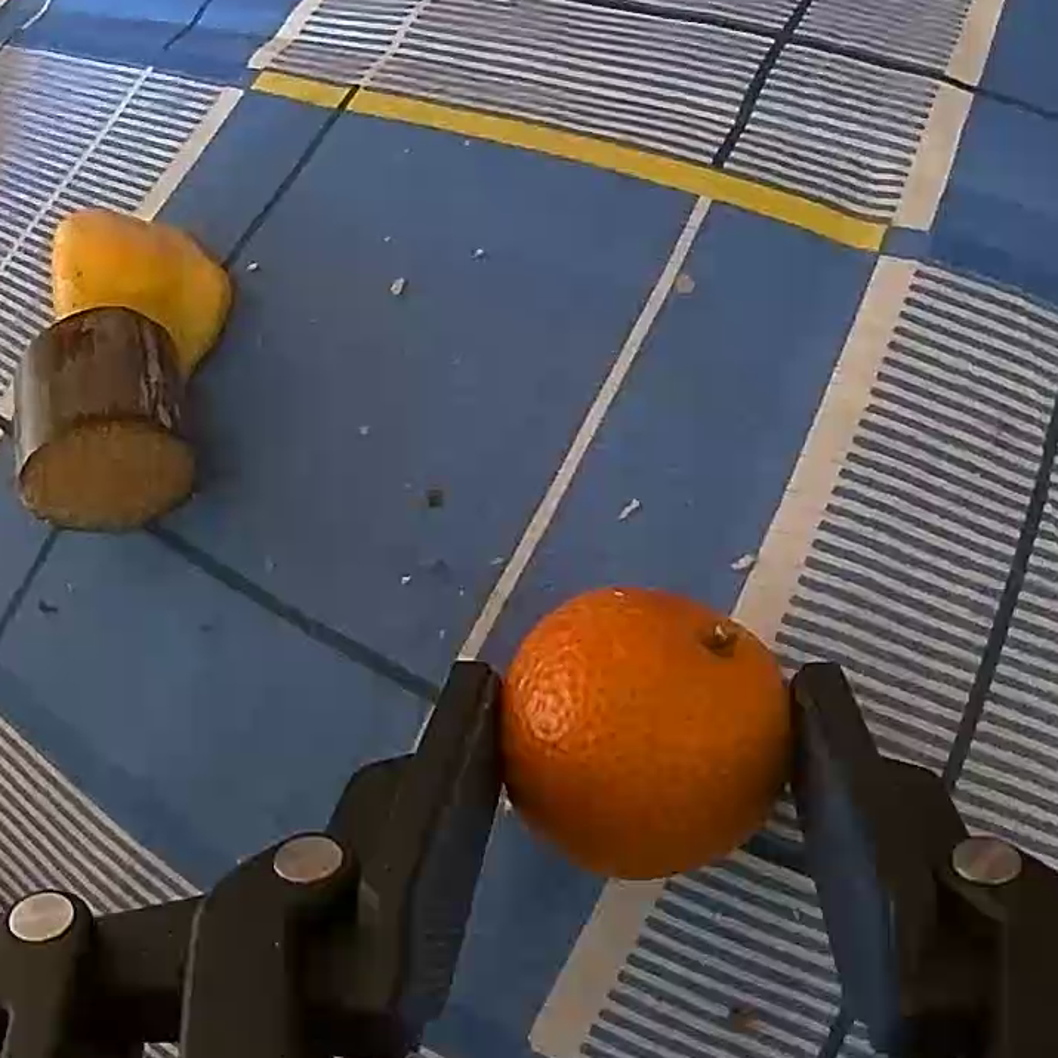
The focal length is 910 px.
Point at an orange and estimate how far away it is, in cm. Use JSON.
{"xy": [642, 708], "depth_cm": 10.2}
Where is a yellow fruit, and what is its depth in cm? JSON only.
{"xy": [148, 268], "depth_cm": 16.1}
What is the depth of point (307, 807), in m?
0.134
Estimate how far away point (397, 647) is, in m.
0.145
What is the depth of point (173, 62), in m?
0.221
